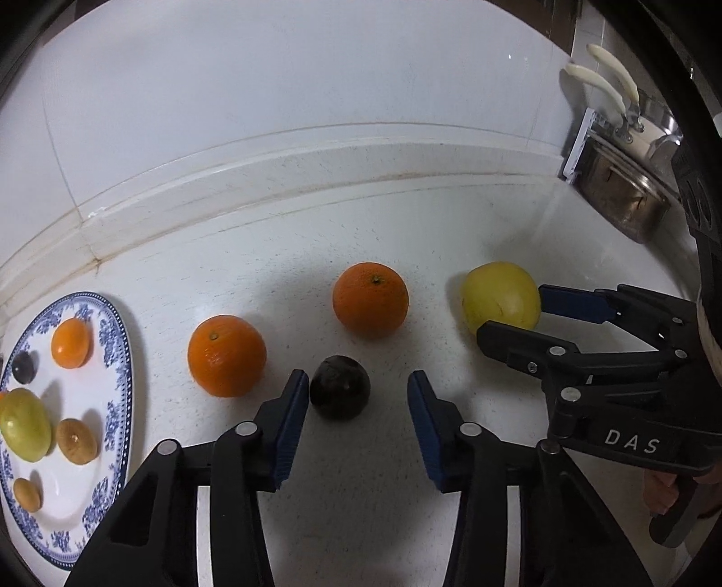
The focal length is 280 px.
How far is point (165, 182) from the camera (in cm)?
18.7
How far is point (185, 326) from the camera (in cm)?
15.3
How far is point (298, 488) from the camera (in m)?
0.104
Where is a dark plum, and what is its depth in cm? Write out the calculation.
Position in the image: (339, 384)
Opposite edges: (312, 377), (368, 400)
Apparent span = sqrt((368 - 312)^2 + (400 - 377)^2) = 61 px
Real span: about 2.6 cm
Depth = focal length * real span / apparent span = 280 * 2.6 / 61 = 11.9 cm
